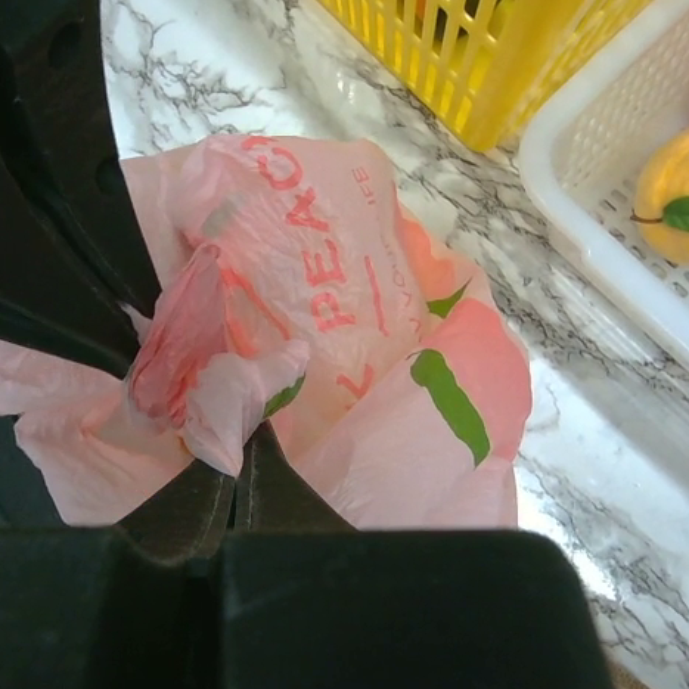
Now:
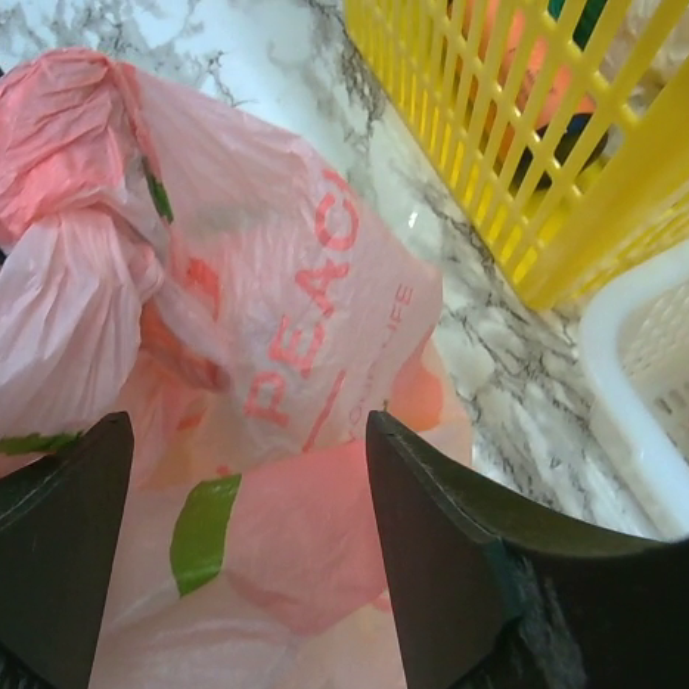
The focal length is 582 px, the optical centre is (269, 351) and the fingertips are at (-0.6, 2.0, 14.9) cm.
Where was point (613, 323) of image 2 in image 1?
[546, 147]
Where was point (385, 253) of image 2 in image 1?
[326, 157]
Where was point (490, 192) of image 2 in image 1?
[417, 53]
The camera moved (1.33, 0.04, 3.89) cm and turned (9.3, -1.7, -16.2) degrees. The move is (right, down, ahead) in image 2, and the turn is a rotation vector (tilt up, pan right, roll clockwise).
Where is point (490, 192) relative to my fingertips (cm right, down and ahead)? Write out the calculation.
Match in image 1: (417, 53)
Lens distortion: small, but the shift is too small to rely on once the turn is undone
Depth ≈ 31.2 cm
Right of the camera ≈ 12.0 cm
Down from the camera ≈ -8.6 cm
Offset = (right, down, depth) - fingertips = (12.0, -8.6, 31.2) - (-0.6, 2.0, 14.9) = (12.6, -10.6, 16.3) cm
Between the fingers? no
